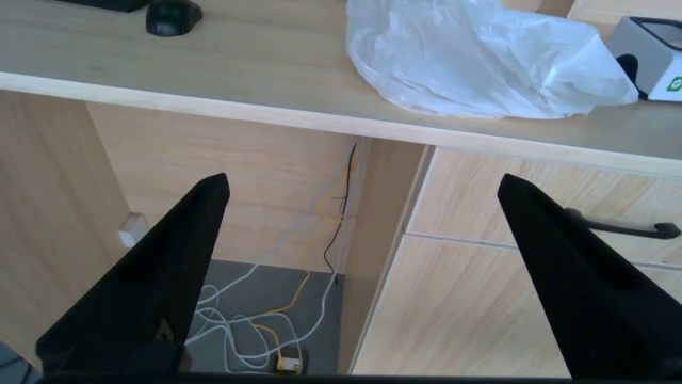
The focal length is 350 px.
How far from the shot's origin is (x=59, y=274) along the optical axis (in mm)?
893

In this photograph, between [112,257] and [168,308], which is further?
[112,257]

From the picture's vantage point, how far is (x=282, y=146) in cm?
91.3

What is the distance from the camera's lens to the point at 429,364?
673 mm

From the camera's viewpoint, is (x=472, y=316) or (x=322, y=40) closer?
(x=322, y=40)

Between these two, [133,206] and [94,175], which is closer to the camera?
[94,175]

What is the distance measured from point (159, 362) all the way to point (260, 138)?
874 mm

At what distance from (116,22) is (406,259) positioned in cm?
47.2

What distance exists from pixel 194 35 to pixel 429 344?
594 millimetres

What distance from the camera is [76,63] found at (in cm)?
34.8

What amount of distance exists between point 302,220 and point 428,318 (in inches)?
23.94

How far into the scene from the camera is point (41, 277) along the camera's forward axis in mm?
844

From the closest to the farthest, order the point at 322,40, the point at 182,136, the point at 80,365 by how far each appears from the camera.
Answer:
the point at 80,365 → the point at 322,40 → the point at 182,136

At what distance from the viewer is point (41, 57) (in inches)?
13.81

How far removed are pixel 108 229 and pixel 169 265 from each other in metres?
1.164

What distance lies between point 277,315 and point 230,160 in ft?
1.739

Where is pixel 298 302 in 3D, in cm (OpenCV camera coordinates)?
(-14.5, 35.6, 118.2)

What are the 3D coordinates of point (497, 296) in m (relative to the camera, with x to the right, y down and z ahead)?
(0.221, 0.142, 0.502)

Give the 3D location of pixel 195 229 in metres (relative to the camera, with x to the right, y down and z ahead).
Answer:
(-0.040, 0.009, 0.097)

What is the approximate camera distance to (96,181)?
0.951 m

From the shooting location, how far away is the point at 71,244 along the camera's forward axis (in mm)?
915

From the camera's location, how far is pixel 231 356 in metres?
1.065

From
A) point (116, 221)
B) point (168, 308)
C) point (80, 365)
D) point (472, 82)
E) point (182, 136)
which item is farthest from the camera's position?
point (116, 221)
